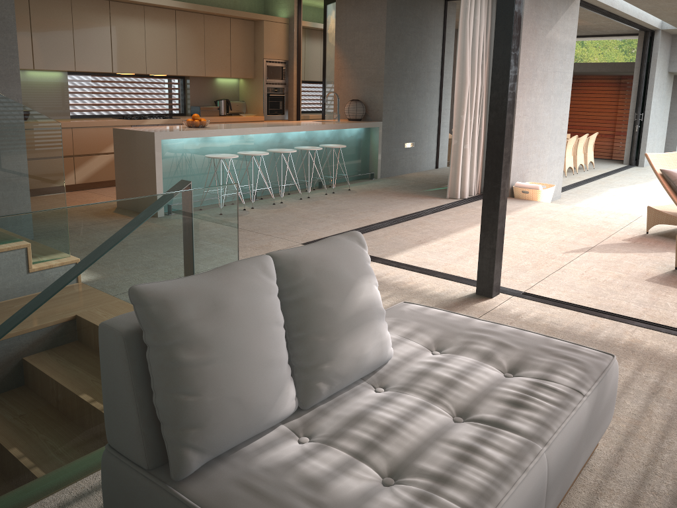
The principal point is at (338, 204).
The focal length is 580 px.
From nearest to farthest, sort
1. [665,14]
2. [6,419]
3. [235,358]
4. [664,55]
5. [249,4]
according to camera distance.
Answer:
[235,358] < [6,419] < [249,4] < [665,14] < [664,55]

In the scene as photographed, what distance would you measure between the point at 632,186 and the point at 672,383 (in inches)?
372

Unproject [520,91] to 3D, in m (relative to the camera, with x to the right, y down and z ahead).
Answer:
(2.45, -1.52, 7.85)

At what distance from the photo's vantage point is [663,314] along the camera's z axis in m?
3.82

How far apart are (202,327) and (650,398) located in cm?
225

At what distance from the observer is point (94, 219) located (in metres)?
1.97

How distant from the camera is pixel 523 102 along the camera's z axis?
26.2 ft

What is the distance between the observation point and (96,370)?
206 centimetres

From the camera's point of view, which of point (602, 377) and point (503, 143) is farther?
point (503, 143)

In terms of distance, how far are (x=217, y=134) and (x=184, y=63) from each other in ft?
8.99

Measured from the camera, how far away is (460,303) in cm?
387

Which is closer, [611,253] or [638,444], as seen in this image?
[638,444]

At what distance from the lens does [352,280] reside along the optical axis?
1.98 metres

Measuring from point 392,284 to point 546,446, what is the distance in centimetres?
259

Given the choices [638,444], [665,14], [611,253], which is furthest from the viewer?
[665,14]

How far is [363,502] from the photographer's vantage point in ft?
4.59

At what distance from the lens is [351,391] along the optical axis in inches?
76.7

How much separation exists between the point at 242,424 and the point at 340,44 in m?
8.55

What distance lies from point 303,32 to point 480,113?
4369 mm

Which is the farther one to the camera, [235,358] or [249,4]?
[249,4]

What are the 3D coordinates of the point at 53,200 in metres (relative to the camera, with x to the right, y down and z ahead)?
(-1.94, -0.03, 3.99)

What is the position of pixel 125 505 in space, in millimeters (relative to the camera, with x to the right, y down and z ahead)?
(-579, 814, 1587)

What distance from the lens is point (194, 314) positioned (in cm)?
150
